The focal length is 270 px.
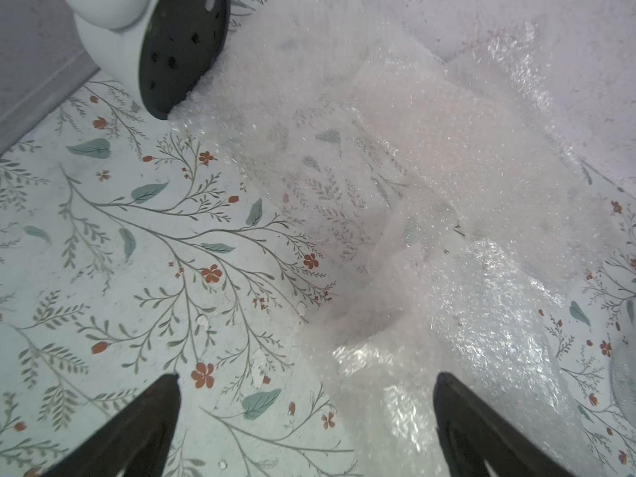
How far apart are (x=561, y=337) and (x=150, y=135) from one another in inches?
18.08

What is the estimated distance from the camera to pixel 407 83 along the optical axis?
32.8 cm

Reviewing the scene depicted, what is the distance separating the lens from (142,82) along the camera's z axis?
0.188 meters

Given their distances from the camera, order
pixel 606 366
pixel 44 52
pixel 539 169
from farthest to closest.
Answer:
pixel 539 169 > pixel 606 366 > pixel 44 52

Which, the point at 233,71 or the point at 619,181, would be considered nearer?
the point at 233,71

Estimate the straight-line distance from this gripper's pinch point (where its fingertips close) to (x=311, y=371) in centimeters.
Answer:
14.3

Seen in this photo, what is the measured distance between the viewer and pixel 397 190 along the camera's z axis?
28.7 cm

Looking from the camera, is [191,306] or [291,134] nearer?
[191,306]

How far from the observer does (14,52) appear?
238mm

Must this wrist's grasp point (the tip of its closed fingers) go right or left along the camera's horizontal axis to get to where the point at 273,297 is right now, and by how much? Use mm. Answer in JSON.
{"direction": "left", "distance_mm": 39}

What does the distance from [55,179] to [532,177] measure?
1.649 feet

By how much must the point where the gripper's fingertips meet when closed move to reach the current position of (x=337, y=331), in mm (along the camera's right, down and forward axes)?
(17, 28, 143)

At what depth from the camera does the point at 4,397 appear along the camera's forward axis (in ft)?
0.595

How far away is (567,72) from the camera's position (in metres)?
0.335

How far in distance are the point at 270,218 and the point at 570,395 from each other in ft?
1.126

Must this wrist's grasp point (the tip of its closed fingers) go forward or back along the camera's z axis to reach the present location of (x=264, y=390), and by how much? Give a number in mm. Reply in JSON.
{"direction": "forward", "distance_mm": 120}

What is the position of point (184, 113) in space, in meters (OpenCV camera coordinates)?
(-0.130, -0.114, 0.258)

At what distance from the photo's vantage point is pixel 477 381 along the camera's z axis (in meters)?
0.254

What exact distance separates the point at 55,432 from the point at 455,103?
1.577 feet

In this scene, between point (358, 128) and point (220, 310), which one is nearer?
point (220, 310)

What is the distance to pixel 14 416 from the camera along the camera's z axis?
0.180 meters

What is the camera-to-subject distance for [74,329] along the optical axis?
0.653 ft

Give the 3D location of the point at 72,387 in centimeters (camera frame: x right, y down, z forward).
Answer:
(-17.6, 10.1, 19.0)

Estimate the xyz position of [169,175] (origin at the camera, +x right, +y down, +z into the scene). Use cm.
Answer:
(-13.6, -5.4, 24.2)

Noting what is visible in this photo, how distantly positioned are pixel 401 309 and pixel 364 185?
123 millimetres

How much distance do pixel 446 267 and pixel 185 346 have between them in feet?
0.826

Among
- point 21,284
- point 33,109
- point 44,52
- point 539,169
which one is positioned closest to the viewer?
point 21,284
